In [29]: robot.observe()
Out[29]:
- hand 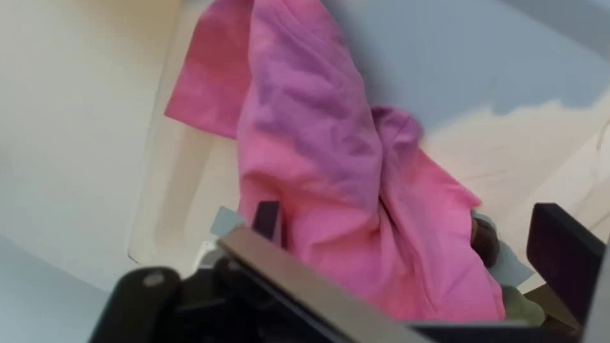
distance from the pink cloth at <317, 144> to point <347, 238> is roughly 5 centimetres
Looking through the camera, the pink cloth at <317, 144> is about 21 centimetres away.
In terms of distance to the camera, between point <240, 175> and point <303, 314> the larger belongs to point <240, 175>.
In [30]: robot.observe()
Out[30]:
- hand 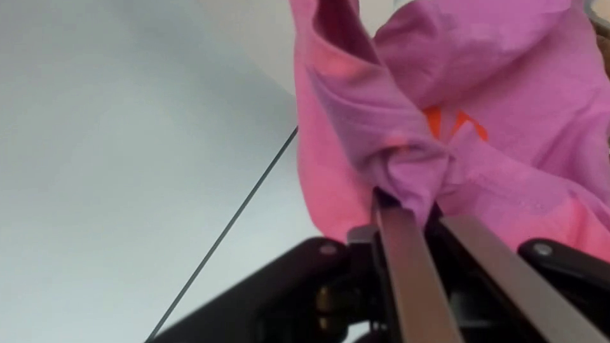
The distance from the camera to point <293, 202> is 134 centimetres.
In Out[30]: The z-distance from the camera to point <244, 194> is 132 centimetres.
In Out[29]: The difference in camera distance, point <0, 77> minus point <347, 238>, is 27 centimetres.
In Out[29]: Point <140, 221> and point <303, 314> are 31 centimetres apart.
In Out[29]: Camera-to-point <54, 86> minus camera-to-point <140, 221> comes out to 11 centimetres.
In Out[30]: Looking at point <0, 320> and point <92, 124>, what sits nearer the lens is point <0, 320>.
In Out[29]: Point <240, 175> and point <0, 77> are 41 centimetres apart.
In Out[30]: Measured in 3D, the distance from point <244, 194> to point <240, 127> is 21 centimetres.
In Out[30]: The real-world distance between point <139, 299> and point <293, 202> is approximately 47 centimetres.
